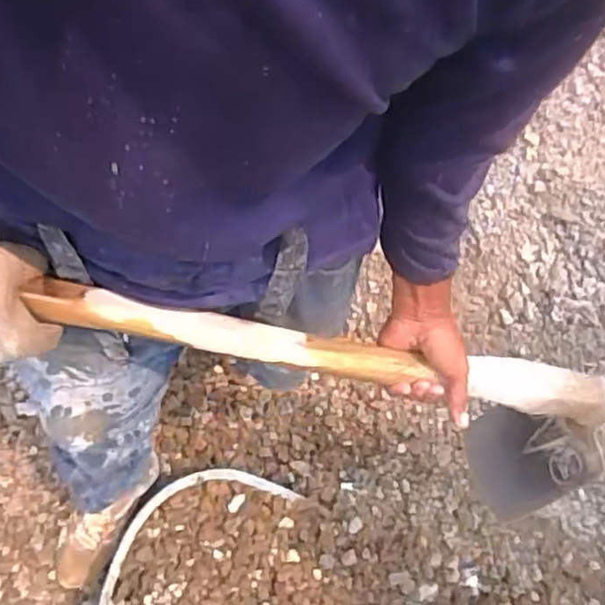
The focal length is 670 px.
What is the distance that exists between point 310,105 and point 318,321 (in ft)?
1.365

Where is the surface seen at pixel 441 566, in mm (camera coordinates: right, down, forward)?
(265, 499, 1290)

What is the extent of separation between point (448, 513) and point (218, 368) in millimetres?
534

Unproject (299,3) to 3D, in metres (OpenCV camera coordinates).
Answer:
(-0.001, -0.110, 0.244)

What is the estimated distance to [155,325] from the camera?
1.924 ft

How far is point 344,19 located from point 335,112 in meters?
0.075

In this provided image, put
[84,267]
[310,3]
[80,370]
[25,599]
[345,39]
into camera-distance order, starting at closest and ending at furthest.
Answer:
1. [310,3]
2. [345,39]
3. [84,267]
4. [80,370]
5. [25,599]

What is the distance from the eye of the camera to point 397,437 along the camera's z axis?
1353 millimetres

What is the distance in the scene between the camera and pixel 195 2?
23.4 cm

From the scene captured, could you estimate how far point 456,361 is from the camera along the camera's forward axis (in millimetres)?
698

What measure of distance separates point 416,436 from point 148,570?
0.546m

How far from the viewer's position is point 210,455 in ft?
4.521

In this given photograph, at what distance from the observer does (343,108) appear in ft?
1.074

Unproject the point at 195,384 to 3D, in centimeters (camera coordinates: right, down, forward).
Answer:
(-21.5, 16.5, 138.6)

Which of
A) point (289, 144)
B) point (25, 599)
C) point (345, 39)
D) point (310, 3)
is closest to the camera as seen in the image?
point (310, 3)

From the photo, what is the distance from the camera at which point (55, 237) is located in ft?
1.687

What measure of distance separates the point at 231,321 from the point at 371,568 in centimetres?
82.9

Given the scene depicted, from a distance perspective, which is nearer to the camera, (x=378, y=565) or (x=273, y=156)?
(x=273, y=156)

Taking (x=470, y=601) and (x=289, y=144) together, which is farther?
(x=470, y=601)

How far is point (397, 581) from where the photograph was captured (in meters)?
1.292

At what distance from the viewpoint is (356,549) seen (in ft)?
4.192

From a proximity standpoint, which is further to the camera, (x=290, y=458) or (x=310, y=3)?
(x=290, y=458)

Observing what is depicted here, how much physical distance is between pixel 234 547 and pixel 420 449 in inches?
15.66
